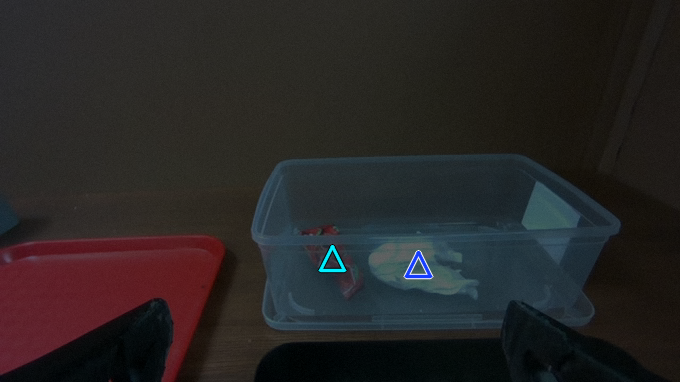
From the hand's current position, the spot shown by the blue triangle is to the right.
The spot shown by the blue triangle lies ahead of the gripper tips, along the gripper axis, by 17.7 cm.
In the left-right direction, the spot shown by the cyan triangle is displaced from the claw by 0.5 cm to the left.
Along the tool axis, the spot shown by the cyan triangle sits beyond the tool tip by 17.3 cm.
